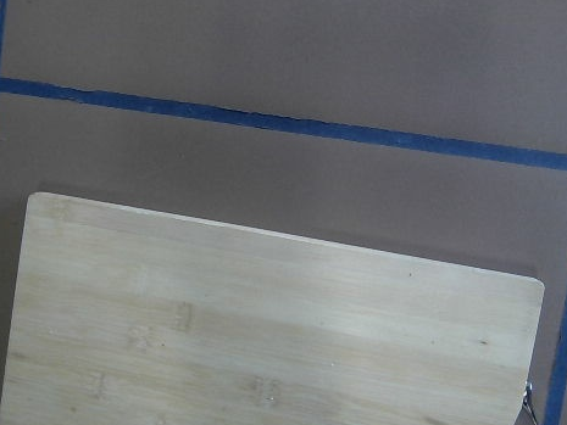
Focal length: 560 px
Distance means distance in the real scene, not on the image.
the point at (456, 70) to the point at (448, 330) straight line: 17cm
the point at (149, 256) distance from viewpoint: 37cm
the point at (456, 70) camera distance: 36cm
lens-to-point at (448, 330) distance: 36cm
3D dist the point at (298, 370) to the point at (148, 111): 20cm
